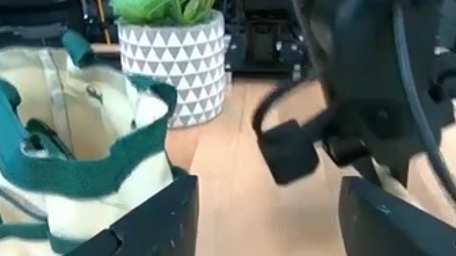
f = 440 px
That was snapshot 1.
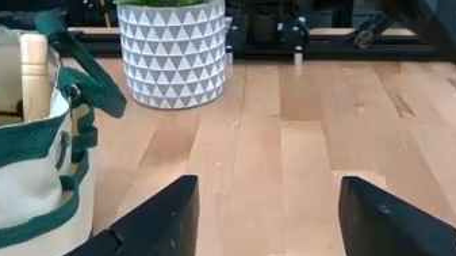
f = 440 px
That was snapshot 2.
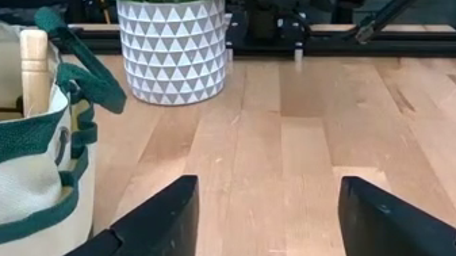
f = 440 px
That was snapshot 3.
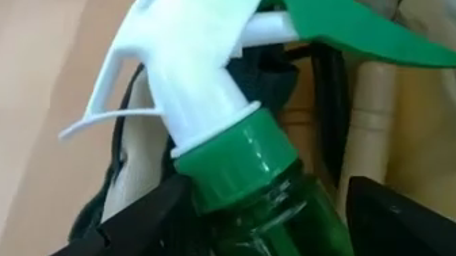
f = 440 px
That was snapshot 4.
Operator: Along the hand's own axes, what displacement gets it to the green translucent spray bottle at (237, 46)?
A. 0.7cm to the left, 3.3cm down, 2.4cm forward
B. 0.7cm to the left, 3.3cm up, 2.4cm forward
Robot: B
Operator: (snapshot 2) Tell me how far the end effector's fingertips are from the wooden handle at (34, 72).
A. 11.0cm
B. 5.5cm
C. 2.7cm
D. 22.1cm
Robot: D
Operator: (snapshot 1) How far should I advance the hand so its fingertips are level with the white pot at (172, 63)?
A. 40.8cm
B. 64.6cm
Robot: A
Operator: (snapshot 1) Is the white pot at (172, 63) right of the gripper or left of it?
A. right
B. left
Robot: B
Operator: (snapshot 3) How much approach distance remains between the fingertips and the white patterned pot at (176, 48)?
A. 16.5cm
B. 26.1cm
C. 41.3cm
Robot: C
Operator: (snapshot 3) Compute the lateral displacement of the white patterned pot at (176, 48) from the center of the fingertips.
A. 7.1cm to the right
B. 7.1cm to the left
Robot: B
